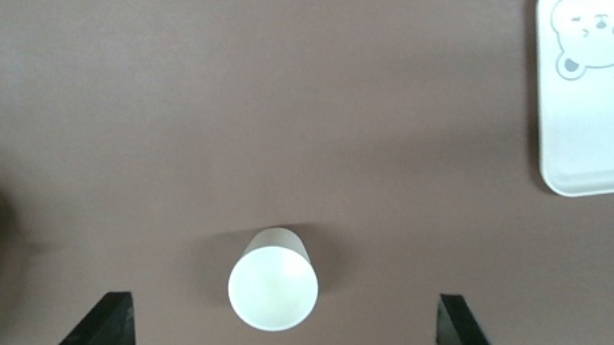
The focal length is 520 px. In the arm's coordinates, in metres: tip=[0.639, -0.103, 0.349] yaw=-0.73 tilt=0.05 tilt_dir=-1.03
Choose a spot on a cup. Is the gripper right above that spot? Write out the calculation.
Cup: at (274, 279)
Where the gripper would land: (290, 154)
Offset right in the image ≈ -0.017 m
Offset up in the image ≈ -0.096 m
Image right, in the arm's axes = (cos(yaw), sin(yaw)) = (cos(-0.73), sin(-0.73)) = (0.745, -0.667)
Image up, in the arm's axes = (-sin(yaw), cos(yaw)) = (0.667, 0.745)
Move = offset right × image right + offset up × image up = -0.017 × (0.745, -0.667) + (-0.096) × (0.667, 0.745) = (-0.077, -0.060) m
Goal = tip + move = (0.639, -0.103) + (-0.077, -0.060) = (0.562, -0.163) m
Distance to move = √((-0.077)² + (-0.060)²) = 0.098 m
Lined up (within 0.02 m)? 0.098 ≥ 0.02, so no
